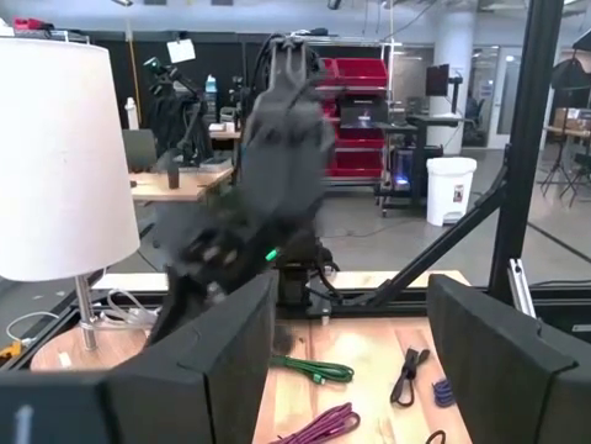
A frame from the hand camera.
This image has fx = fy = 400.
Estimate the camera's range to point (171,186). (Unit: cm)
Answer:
190.8 centimeters.
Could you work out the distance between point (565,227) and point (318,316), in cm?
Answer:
381.9 centimeters.
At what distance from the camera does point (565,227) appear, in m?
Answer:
3.568 meters.
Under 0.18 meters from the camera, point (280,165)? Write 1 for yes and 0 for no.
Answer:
0
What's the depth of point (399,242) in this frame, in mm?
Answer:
3305 millimeters.
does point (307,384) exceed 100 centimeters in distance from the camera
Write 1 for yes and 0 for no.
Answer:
0
